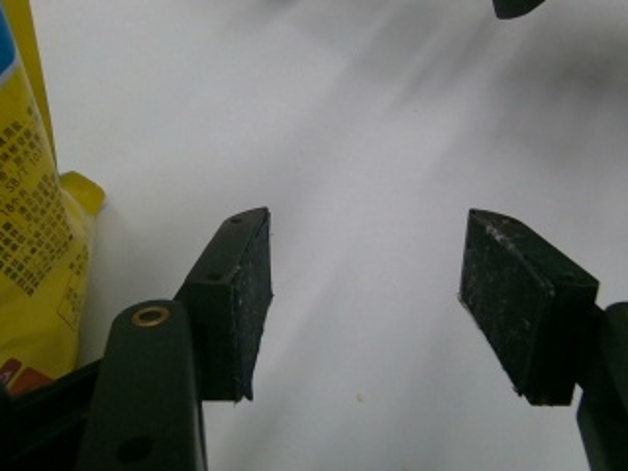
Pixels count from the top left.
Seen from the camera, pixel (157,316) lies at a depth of 7.3 centimetres.
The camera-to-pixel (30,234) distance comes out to 9.8 centimetres.
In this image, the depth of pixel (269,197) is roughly 19.7 centimetres.
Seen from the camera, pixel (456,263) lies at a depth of 19.9 centimetres.
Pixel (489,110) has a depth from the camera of 24.5 centimetres.
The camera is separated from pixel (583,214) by 22.5 centimetres.
